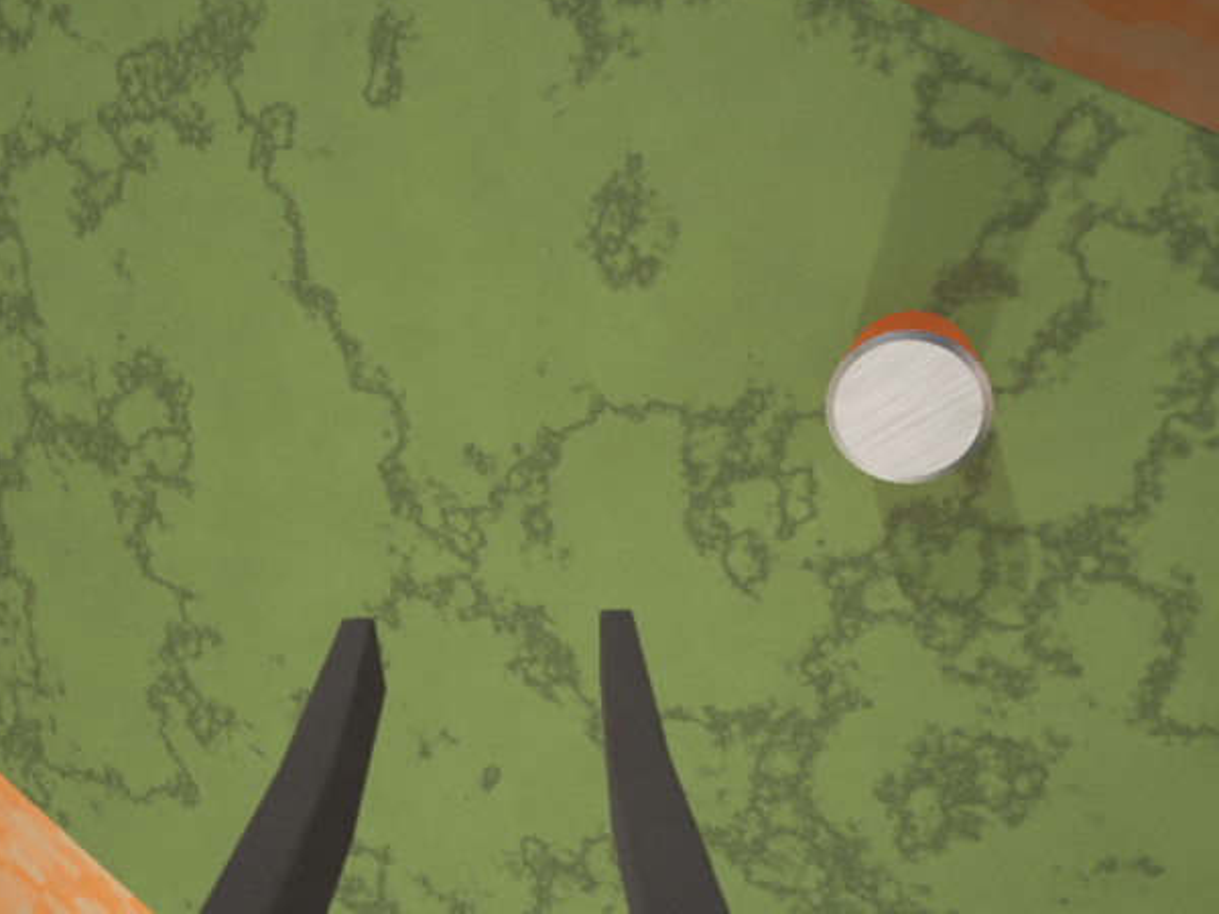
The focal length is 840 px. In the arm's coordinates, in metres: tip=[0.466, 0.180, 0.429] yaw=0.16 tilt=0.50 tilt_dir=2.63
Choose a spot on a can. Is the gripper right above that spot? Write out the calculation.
Can: pixel (909, 399)
Going straight down, the gripper lands at: (818, 341)
Error right in the picture ≈ 0.050 m
Error up in the picture ≈ -0.011 m
Picture right, in the arm's axes = (cos(yaw), sin(yaw)) = (cos(0.16), sin(0.16)) = (0.987, 0.159)
Picture up, in the arm's axes = (-sin(yaw), cos(yaw)) = (-0.159, 0.987)
Move = error right * picture right + error up * picture up = 0.050 * (0.987, 0.159) + (-0.011) * (-0.159, 0.987) = (0.051, -0.003) m
New position = tip + move = (0.466, 0.180) + (0.051, -0.003) = (0.517, 0.177) m
Distance to move = sqrt(0.051^2 + (-0.003)^2) = 0.051 m
Lined up (within 0.02 m)? 0.051 >= 0.02, so no
